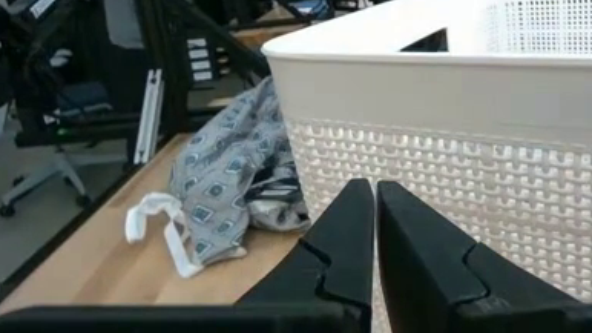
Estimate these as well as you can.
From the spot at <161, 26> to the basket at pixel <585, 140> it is 26.7 in.
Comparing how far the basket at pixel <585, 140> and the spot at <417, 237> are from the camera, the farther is the basket at pixel <585, 140>.
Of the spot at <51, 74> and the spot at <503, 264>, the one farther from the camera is the spot at <51, 74>.
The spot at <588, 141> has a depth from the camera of 5.9 in.
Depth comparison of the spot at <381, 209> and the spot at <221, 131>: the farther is the spot at <221, 131>.
